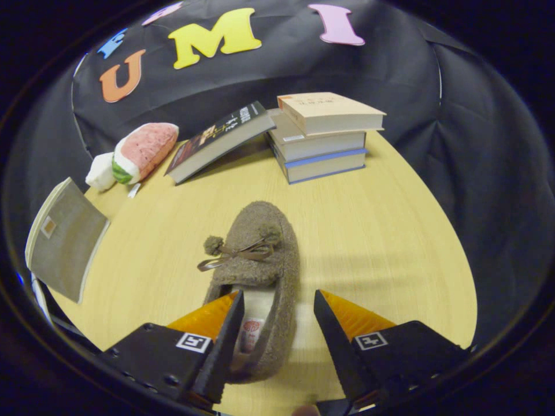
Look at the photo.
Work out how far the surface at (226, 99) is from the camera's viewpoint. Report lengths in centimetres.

The distance between the lens and the surface at (226, 99) is 55.8 centimetres.

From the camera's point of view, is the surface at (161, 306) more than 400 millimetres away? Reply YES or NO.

NO

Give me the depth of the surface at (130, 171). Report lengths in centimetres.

From the viewpoint of this photo, the surface at (130, 171) is 35.5 centimetres away.

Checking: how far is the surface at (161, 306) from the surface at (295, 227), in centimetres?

The surface at (295, 227) lies at a distance from the surface at (161, 306) of about 22.5 centimetres.

